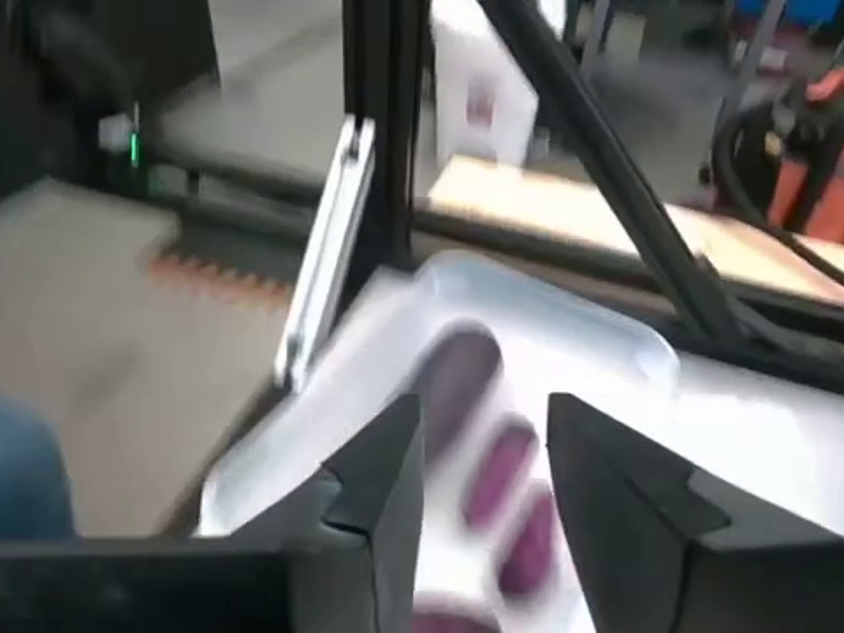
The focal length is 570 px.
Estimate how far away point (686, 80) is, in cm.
271.5
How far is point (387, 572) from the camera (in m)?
0.066
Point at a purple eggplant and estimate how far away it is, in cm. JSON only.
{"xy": [510, 451], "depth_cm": 28.2}
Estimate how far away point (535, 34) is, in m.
0.269
